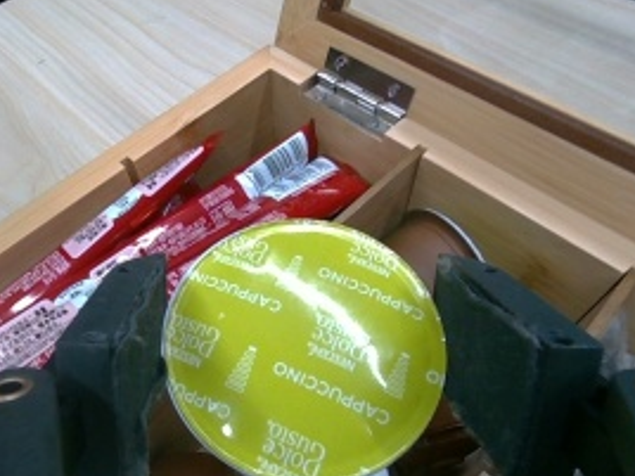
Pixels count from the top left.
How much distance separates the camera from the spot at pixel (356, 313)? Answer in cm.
About 8.6 centimeters.
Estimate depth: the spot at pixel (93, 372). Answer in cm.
About 6.4 centimeters.
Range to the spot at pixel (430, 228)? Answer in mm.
About 177 millimeters.
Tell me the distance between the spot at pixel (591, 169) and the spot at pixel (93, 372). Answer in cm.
About 14.7 centimeters.
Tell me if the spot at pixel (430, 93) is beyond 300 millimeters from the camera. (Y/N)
N.
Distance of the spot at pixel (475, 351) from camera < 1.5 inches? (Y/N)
N.
